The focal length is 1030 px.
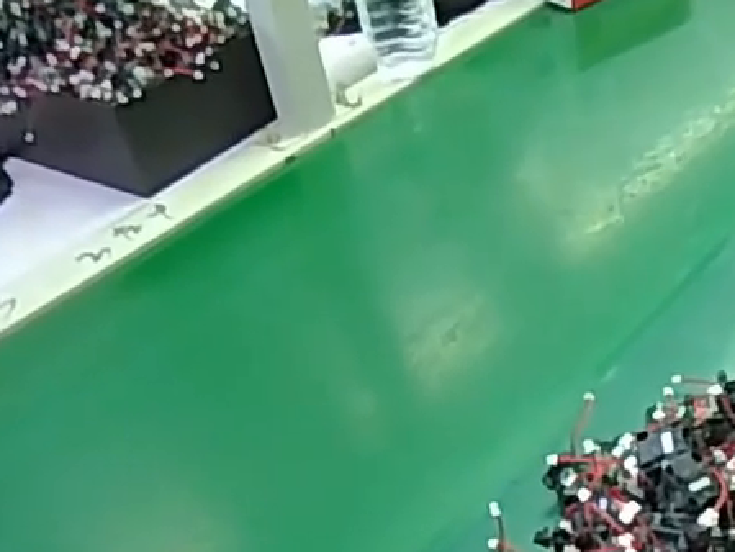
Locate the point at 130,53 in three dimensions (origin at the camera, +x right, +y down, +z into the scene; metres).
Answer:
(-0.187, -0.179, 0.889)

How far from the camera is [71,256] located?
83.9 cm

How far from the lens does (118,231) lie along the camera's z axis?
86.0 centimetres

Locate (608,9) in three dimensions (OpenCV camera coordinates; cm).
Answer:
(26.7, -29.6, 113.0)

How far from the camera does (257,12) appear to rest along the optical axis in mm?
888

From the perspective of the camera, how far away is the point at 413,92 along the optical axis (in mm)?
1015

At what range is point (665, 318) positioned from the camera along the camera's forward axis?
24.32 inches

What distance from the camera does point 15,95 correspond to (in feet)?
3.06

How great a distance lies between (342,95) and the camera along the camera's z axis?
970 millimetres

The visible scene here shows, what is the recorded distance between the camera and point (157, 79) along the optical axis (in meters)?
0.86

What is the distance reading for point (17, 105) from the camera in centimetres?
93.3

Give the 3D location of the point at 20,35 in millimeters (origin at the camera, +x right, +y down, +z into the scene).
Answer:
(-283, -199, 931)
